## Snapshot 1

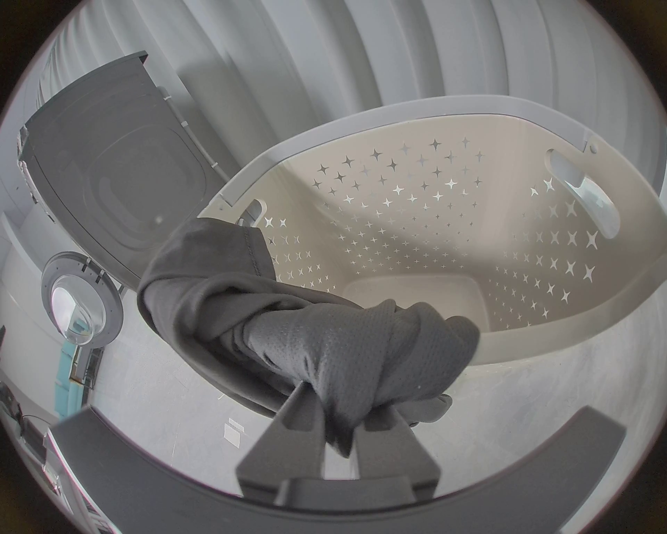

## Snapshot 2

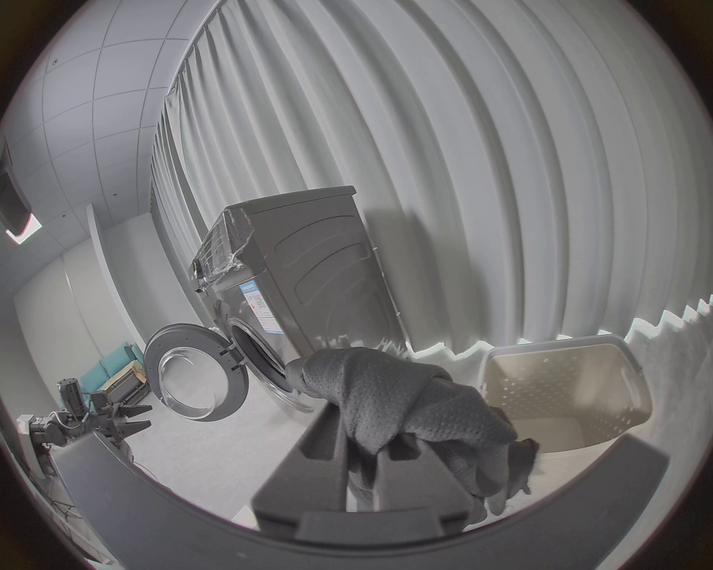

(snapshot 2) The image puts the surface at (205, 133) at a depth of 0.92 m.
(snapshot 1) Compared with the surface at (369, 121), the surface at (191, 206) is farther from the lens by 0.19 m.
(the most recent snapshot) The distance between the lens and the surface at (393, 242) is 0.77 m.
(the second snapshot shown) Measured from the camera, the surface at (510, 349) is 0.38 m away.
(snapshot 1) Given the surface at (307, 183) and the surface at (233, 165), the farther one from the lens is the surface at (233, 165).
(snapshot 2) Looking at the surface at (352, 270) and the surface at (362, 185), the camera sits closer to the surface at (352, 270).
